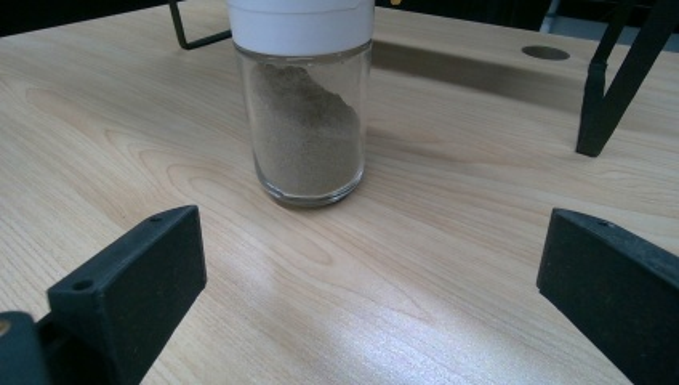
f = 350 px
Given pixel (x=577, y=129) and pixel (x=184, y=158), return the one closer to the camera.
Pixel (x=184, y=158)
hey which is further back, pixel (x=136, y=55) or pixel (x=167, y=159)
Pixel (x=136, y=55)
Using depth, how far is pixel (x=298, y=228) from pixel (x=26, y=77)?
29.6 cm
depth from camera for pixel (x=532, y=348)
12.1 cm
Judging from the image, how far is pixel (x=577, y=129) from pixel (x=184, y=158)?
26.1 cm
If I'm looking through this camera, how far away is pixel (x=26, y=77)?
29.0 cm
Is pixel (x=298, y=228) less than 7 cm away from where the picture was taken?
No
